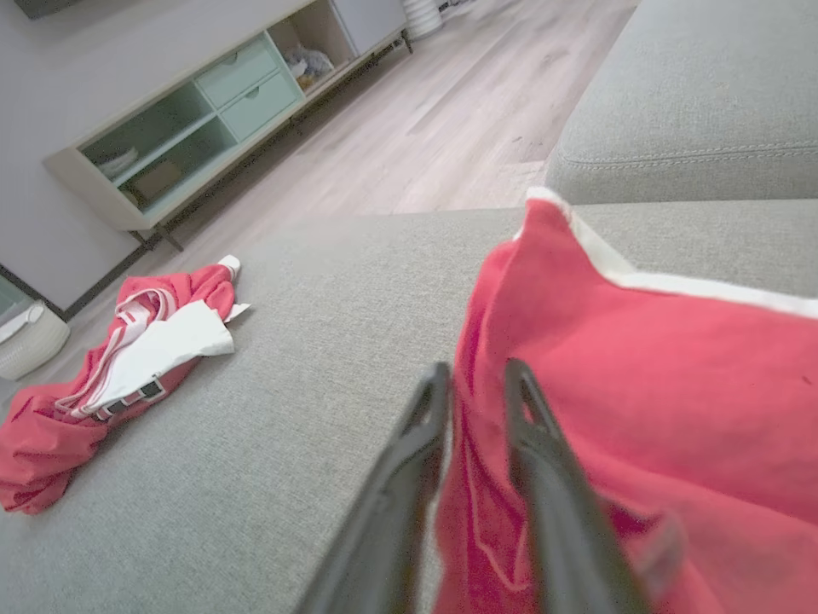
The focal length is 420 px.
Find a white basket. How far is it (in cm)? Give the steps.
Position in the image: (14, 341)
Endpoints: (5, 323), (35, 369)
Size in the image = √((35 − 5)² + (369 − 323)²) = 55 px
Actual size ≈ 19.2 cm
Depth = focal length × actual size / size in the image = 420 × 19.2 / 55 = 146.6 cm
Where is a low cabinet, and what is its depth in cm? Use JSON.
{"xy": [181, 128], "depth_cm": 190.0}
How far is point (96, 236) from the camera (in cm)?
183.3
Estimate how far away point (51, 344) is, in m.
1.580
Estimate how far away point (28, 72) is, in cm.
153.0
